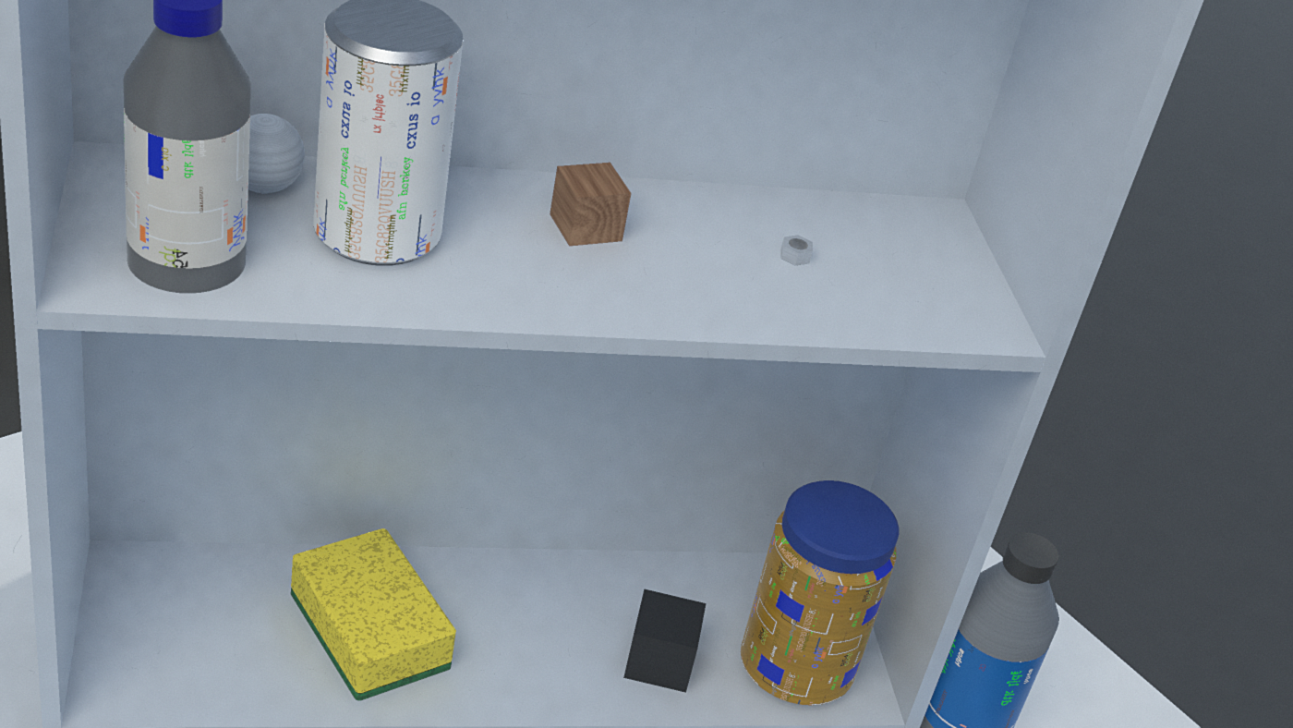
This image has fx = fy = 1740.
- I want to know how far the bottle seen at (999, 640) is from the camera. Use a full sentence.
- Seen from the camera, the bottle seen at (999, 640) lies at a depth of 102.9 centimetres.
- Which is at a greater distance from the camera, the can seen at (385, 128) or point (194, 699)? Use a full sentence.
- Comparing point (194, 699) and the can seen at (385, 128), the more distant object is point (194, 699).
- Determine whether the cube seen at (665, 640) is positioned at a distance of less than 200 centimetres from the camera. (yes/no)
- Yes
